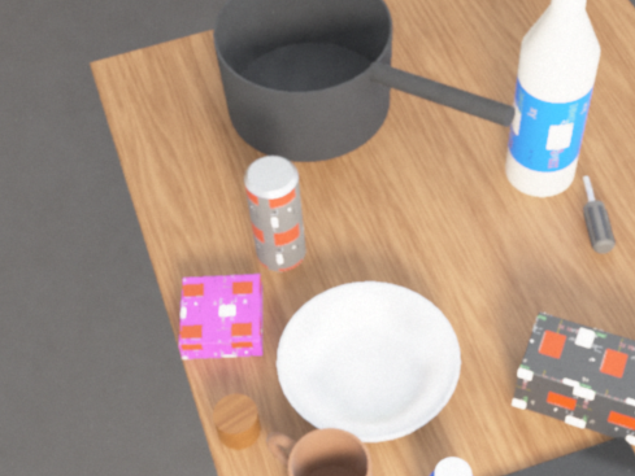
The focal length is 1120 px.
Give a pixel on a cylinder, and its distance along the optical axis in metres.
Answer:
(236, 422), 1.051 metres

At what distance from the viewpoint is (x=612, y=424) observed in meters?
1.040

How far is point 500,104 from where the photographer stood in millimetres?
1126

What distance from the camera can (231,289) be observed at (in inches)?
45.20

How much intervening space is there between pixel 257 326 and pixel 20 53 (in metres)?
1.842

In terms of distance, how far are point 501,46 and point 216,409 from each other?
60.2 centimetres

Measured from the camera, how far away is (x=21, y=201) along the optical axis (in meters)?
2.471

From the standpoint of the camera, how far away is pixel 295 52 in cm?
138.3

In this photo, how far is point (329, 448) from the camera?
1.022 meters

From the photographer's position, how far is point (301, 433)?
107.8 cm

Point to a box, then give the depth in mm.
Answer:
(221, 317), 1129 mm

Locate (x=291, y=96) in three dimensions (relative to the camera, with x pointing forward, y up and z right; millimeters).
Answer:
(1192, 150, -28)

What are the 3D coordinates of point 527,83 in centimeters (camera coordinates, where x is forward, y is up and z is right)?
(111.8, 15.4, 20.9)

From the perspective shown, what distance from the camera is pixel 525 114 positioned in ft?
3.776

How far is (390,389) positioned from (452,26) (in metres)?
0.522

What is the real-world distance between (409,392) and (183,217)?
1.088 feet
